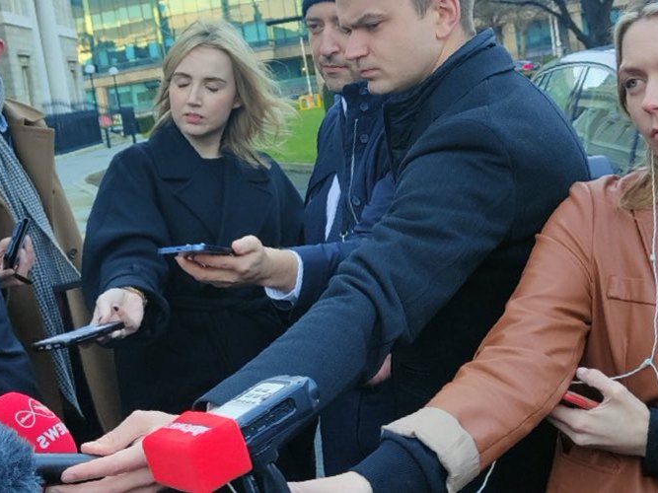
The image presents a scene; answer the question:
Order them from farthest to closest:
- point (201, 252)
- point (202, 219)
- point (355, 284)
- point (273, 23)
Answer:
point (273, 23)
point (202, 219)
point (201, 252)
point (355, 284)

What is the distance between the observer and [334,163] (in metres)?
3.89

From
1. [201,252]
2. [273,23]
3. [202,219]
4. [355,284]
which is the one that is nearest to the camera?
[355,284]

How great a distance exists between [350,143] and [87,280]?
1.03 m

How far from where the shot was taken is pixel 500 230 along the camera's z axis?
84.3 inches

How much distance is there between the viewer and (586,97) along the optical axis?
24.3 ft

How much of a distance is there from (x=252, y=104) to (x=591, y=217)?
1933 mm

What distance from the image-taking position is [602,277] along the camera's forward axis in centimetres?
214

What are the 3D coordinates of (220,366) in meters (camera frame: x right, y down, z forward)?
(-0.37, 0.40, 3.64)

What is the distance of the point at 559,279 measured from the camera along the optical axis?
2135 mm

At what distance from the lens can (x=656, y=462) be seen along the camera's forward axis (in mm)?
1985

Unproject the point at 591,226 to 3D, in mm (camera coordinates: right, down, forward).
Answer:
(511, -40, 2185)

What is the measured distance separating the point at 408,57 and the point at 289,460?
1.87 m

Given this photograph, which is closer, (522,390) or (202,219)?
(522,390)

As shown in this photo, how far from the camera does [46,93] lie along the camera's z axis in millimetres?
42110

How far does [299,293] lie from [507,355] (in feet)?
2.55

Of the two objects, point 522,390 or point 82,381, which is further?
point 82,381

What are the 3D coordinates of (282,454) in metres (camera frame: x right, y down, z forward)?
(-0.16, 0.72, 3.77)

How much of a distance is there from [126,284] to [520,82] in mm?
1487

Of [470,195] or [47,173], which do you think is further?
[47,173]

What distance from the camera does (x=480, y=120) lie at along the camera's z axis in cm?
211

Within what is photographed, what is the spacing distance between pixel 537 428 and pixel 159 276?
4.99ft

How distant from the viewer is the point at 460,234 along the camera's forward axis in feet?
6.77
